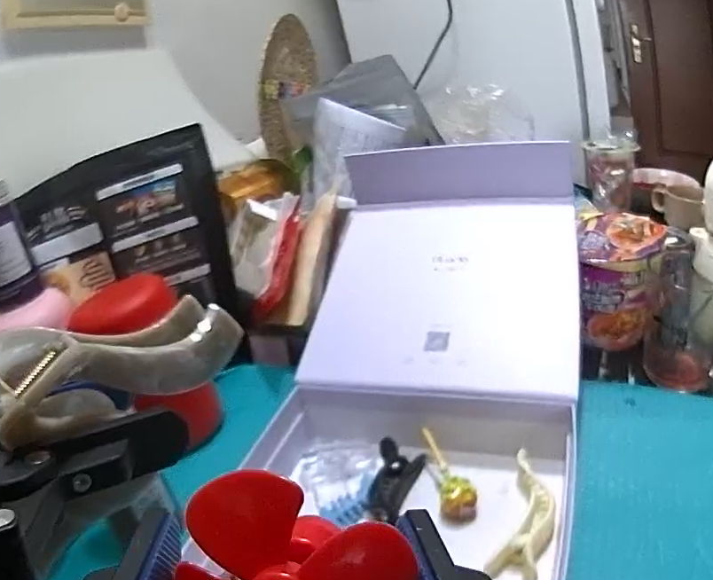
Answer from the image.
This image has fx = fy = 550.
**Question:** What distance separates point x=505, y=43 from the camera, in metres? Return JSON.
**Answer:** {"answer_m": 0.937}

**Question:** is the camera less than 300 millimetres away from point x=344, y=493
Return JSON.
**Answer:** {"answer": false}

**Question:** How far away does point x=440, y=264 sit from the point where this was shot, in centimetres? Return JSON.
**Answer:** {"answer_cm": 47.7}

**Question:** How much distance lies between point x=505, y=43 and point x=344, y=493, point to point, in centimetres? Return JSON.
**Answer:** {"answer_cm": 88.0}

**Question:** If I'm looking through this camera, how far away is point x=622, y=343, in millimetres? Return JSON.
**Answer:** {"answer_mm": 509}

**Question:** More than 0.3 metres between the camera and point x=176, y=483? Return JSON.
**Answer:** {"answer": true}

